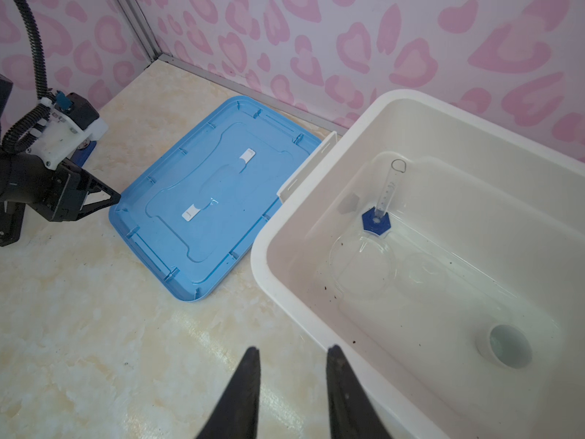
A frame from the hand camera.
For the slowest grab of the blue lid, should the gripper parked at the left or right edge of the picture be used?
right

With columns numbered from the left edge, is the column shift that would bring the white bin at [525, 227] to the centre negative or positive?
negative

